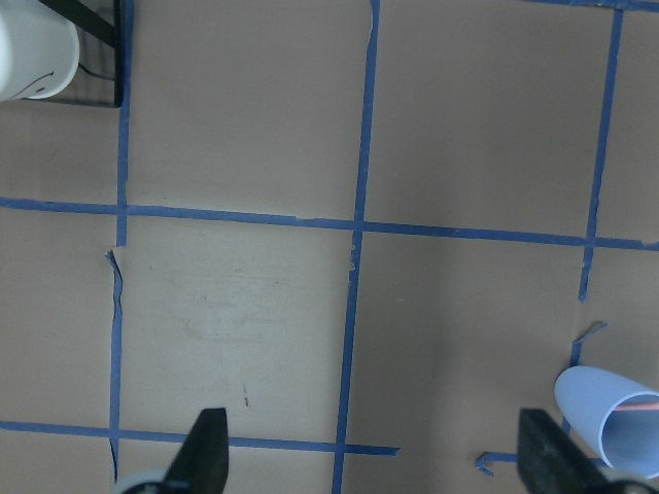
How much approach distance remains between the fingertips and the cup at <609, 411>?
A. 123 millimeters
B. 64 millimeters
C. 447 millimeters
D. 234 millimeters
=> D.
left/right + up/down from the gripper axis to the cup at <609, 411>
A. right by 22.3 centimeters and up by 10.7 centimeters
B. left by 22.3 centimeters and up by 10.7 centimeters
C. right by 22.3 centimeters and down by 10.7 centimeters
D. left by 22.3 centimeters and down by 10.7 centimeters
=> C.
